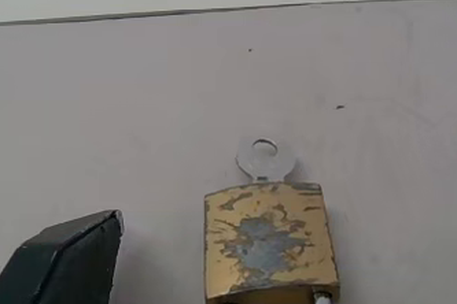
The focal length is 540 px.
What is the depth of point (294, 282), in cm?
9.6
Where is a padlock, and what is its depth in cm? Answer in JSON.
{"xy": [271, 263], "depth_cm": 9.8}
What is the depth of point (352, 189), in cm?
11.9
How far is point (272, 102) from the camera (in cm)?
13.6
